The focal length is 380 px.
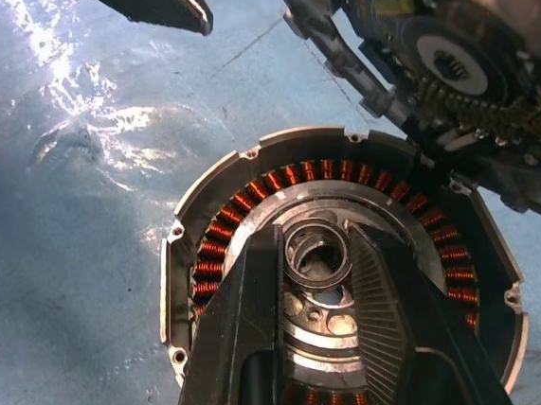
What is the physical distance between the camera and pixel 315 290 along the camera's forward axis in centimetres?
9.6

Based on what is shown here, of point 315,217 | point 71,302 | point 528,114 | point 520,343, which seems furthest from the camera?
point 71,302

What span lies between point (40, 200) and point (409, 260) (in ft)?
0.511

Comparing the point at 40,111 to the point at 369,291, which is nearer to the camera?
the point at 369,291

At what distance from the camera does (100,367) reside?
126mm

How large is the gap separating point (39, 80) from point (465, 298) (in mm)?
225

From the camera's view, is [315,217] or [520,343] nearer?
[520,343]

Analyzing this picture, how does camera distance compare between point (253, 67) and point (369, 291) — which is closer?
point (369, 291)

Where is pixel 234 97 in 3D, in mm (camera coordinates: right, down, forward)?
(-17, -51, 183)

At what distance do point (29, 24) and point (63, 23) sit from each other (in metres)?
0.023

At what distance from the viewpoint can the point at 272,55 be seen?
19.7 cm

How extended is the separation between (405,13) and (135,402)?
0.425 ft

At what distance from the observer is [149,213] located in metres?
0.152

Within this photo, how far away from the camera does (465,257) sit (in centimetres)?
10.5

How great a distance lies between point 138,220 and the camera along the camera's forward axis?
152 millimetres

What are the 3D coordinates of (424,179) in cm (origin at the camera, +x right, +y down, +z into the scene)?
(4.6, -0.7, 10.9)

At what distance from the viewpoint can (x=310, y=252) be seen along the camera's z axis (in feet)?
0.346

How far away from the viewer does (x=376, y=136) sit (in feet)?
0.372

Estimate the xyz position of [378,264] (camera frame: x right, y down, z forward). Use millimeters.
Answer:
(22, 13, 77)

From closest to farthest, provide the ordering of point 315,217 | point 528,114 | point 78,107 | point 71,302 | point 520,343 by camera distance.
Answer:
point 528,114 < point 520,343 < point 315,217 < point 71,302 < point 78,107

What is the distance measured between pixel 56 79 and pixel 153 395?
0.170 m

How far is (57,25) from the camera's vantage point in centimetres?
22.4

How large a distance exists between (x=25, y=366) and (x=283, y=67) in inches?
6.64
